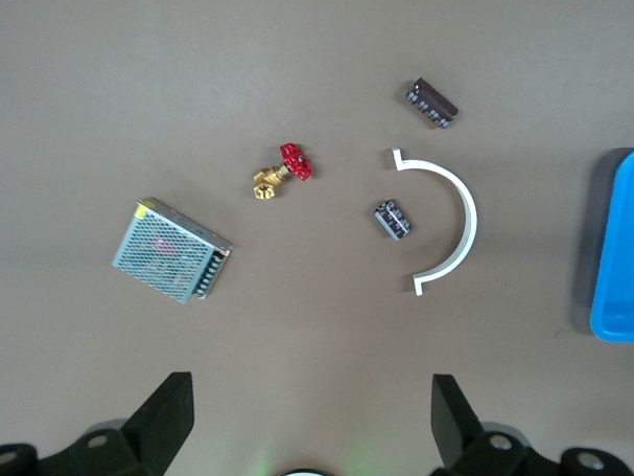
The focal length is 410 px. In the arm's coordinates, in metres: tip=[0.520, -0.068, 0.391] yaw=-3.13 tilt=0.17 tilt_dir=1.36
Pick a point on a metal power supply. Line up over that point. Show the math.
Metal power supply: pixel (168, 251)
Spot straight below the gripper: (340, 214)
Error right in the picture ≈ -0.229 m
Error up in the picture ≈ -0.040 m
Picture right, in the arm's axes = (cos(yaw), sin(yaw)) = (cos(-3.13), sin(-3.13)) = (-1.000, -0.012)
Picture up, in the arm's axes = (-sin(yaw), cos(yaw)) = (0.012, -1.000)
Move = error right · picture right + error up · picture up = -0.229 · (-1.000, -0.012) + (-0.040) · (0.012, -1.000) = (0.229, 0.043) m
Target = tip + move = (0.520, -0.068) + (0.229, 0.043) = (0.749, -0.025) m
Length of the move = √(0.229² + 0.043²) = 0.233 m
Lined up before the move (within 0.02 m)? 0.233 ≥ 0.02, so no
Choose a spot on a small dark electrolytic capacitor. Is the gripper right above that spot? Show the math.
Small dark electrolytic capacitor: pixel (423, 96)
Spot straight below the gripper: (340, 214)
Error right in the picture ≈ 0.102 m
Error up in the picture ≈ 0.146 m
Picture right, in the arm's axes = (cos(yaw), sin(yaw)) = (cos(-3.13), sin(-3.13)) = (-1.000, -0.012)
Picture up, in the arm's axes = (-sin(yaw), cos(yaw)) = (0.012, -1.000)
Move = error right · picture right + error up · picture up = 0.102 · (-1.000, -0.012) + 0.146 · (0.012, -1.000) = (-0.100, -0.147) m
Target = tip + move = (0.520, -0.068) + (-0.100, -0.147) = (0.420, -0.215) m
Length of the move = √((-0.100)² + (-0.147)²) = 0.178 m
Lined up (within 0.02 m)? 0.178 ≥ 0.02, so no
